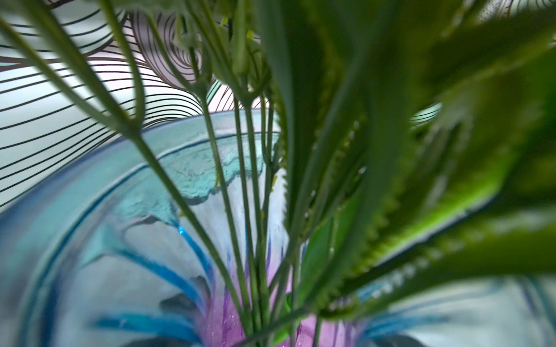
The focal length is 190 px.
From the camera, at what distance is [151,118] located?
30.2cm

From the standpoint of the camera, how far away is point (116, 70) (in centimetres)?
25.3

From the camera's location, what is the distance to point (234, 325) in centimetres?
20.5

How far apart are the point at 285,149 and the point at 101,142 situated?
32.4cm

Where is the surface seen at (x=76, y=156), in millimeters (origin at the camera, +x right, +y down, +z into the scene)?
(-261, -26, 257)

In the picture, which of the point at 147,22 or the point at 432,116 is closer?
the point at 432,116

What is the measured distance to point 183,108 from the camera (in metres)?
0.334

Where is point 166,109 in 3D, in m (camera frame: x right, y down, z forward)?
(-0.175, -0.103, 0.314)

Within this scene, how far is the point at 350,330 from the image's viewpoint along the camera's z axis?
145 mm

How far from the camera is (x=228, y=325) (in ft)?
0.245

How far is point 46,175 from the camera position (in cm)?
24.1

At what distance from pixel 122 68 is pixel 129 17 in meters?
0.059

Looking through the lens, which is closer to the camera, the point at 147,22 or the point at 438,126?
the point at 438,126

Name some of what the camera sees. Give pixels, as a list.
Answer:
- purple vase (89, 192)

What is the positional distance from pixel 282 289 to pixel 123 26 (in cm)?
33.6

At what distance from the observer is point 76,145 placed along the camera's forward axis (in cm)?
25.1

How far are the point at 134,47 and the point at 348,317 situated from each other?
0.353 m
